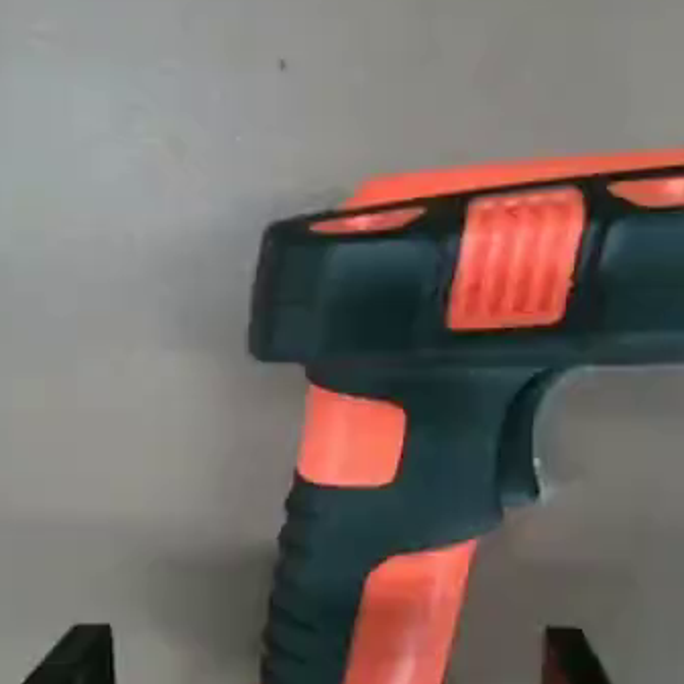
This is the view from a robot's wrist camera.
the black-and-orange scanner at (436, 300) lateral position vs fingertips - 0.8 in to the right.
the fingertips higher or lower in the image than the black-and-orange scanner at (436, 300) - Lower.
